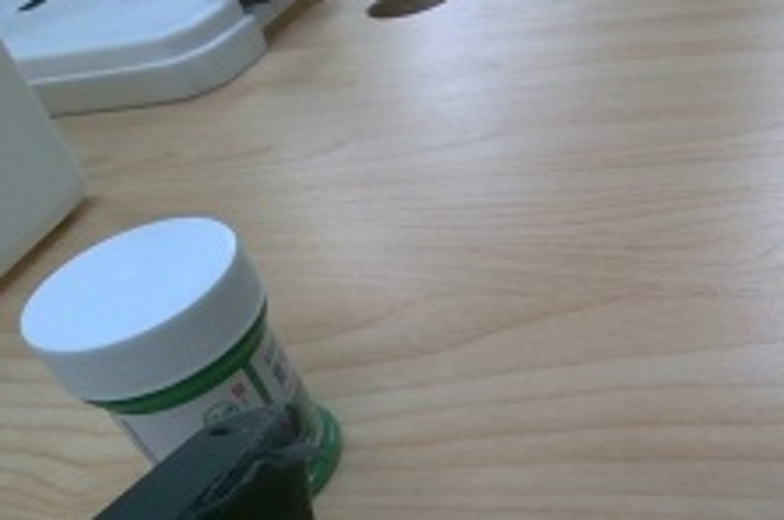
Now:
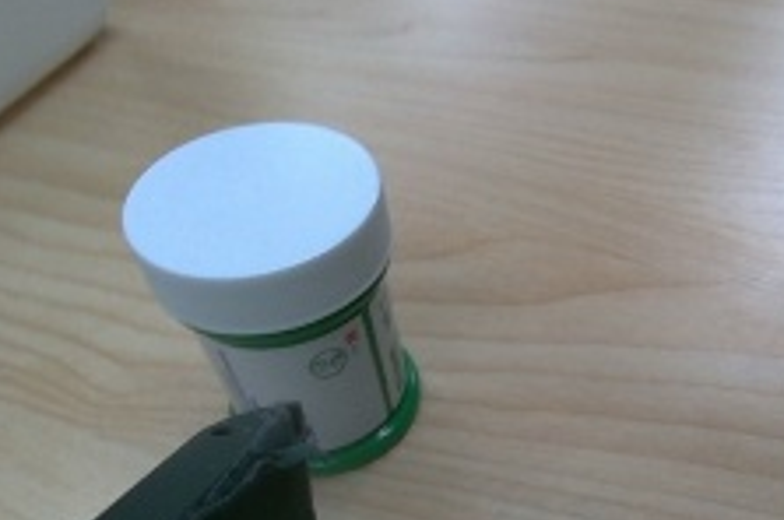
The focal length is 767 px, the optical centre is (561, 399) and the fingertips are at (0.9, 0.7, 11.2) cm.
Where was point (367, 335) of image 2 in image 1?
[255, 386]
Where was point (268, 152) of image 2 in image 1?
[148, 243]
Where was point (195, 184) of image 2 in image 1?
[86, 281]
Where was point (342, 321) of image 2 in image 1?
[226, 373]
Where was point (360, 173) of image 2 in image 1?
[221, 240]
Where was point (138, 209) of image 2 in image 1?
[36, 310]
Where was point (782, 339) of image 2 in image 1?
[683, 339]
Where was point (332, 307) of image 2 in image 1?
[211, 357]
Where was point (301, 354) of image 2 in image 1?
[194, 411]
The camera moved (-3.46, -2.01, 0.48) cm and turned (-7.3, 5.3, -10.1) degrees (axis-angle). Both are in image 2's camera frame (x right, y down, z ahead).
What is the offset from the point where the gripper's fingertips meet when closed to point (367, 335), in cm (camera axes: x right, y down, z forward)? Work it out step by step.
In image 1: (255, 386)
Lens distortion: small
Corrected for the turn = (255, 386) rotated by (7.3, -5.3, 10.1) degrees = (181, 222)
Shift in x = 181 − 367 = -186 px
Pixels from centre = 181 − 561 = -380 px
Depth = (focal length × move right − pixels from centre × move ahead) ÷ shift = (767 × (-3.46) − (-380) × 0.48) ÷ (-186) = (-2653.82 − (-182.4)) ÷ (-186) = -2471.42 ÷ (-186) = 13.3 cm
Right of the camera = (x − centre x) × depth ÷ focal length = (367 − 561) × 13.3 ÷ 767 = -3.4 cm
Down from the camera = (y − centre y) × depth ÷ focal length = (335 − 399) × 13.3 ÷ 767 = -1.1 cm
From the fingertips = (right, down, depth) − fingertips = (-3.4, -1.1, 13.3) − (0.9, 0.7, 11.2) = (-4.3, -1.8, 2.1) cm
Would closing now pinch that exact spot? no
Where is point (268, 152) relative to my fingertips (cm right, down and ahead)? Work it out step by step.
In image 1: (148, 243)
Lens distortion: small
Corrected for the turn = (148, 243) rotated by (7.3, -5.3, 10.1) degrees = (78, 41)
Shift in x = 78 − 268 = -190 px
Pixels from centre = 78 − 561 = -483 px
Depth = (focal length × move right − pixels from centre × move ahead) ÷ shift = (767 × (-3.46) − (-483) × 0.48) ÷ (-190) = (-2653.82 − (-231.84)) ÷ (-190) = -2421.98 ÷ (-190) = 12.7 cm
Right of the camera = (x − centre x) × depth ÷ focal length = (268 − 561) × 12.7 ÷ 767 = -4.9 cm
Down from the camera = (y − centre y) × depth ÷ focal length = (152 − 399) × 12.7 ÷ 767 = -4.1 cm
From the fingertips = (right, down, depth) − fingertips = (-4.9, -4.1, 12.7) − (0.9, 0.7, 11.2) = (-5.8, -4.8, 1.5) cm
Would closing now pinch that exact spot? no
